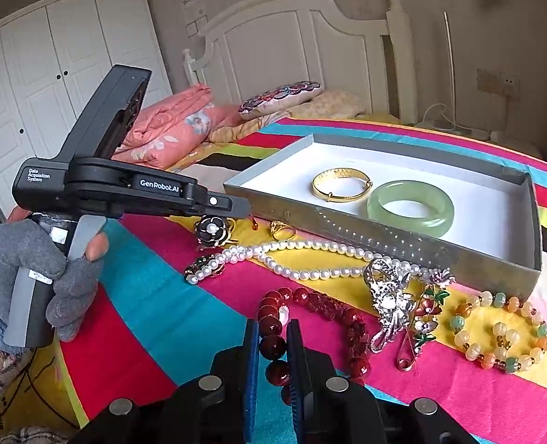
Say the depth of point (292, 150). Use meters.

0.364 m

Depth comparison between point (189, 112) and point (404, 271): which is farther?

point (189, 112)

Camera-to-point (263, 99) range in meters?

1.104 m

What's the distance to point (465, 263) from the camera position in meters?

0.153 m

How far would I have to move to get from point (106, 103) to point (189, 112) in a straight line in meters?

1.171 m

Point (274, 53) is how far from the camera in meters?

1.324 m

